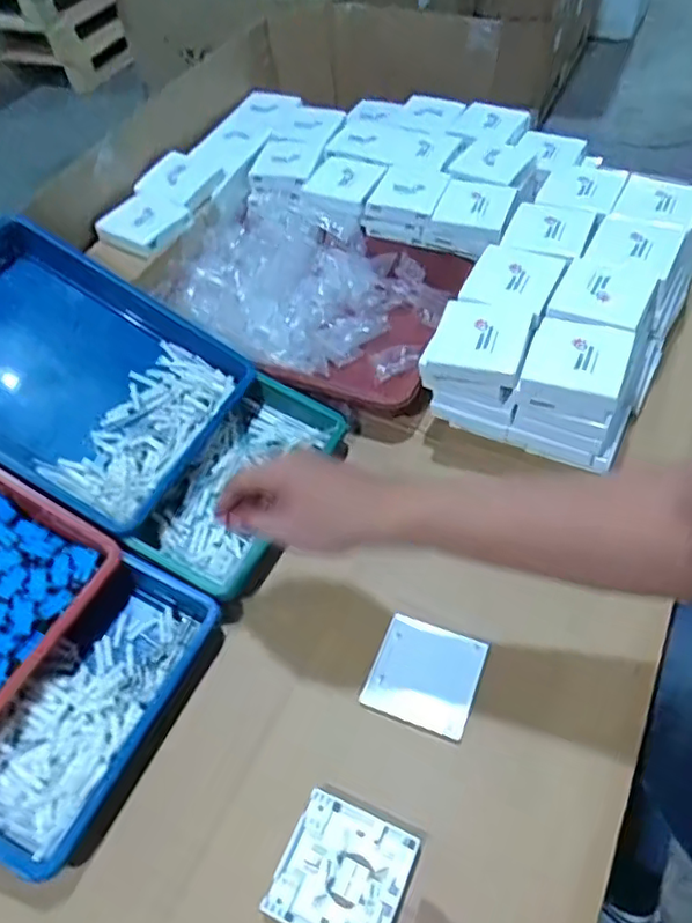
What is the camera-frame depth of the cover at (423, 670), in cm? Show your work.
Edges: (373, 661), (475, 695)
Real size across the view: about 9.1 cm
Size in pixels = sqrt((475 - 373)^2 + (695 - 661)^2) = 108 px
Focal length: about 690 px
Distance = focal length * real size / size in pixels = 690 * 9.1 / 108 = 58.1 cm
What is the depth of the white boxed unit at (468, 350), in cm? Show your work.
Edges: (428, 343), (523, 361)
Real size across the view: about 9.6 cm
Size in pixels = sqrt((523 - 428)^2 + (361 - 343)^2) = 97 px
Distance = focal length * real size / size in pixels = 690 * 9.6 / 97 = 68.3 cm
